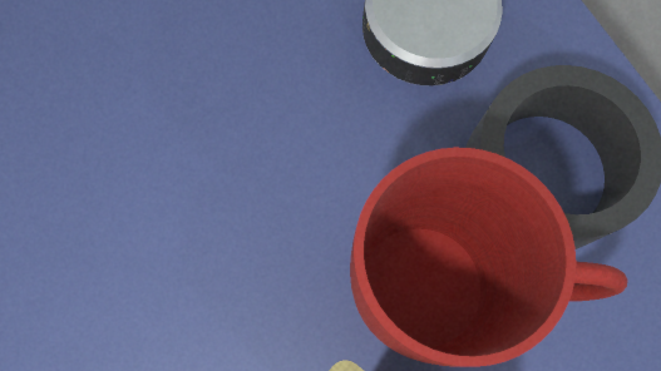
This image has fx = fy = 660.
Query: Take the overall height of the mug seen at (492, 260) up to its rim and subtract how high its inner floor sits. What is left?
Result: 11.9 centimeters
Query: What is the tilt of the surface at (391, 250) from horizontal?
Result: 0 deg
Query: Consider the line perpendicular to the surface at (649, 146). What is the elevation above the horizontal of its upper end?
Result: 90 deg
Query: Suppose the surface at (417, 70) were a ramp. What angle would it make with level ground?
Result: 89 deg
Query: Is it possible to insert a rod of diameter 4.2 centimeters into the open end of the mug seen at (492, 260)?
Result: yes
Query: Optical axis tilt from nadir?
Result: 16 deg
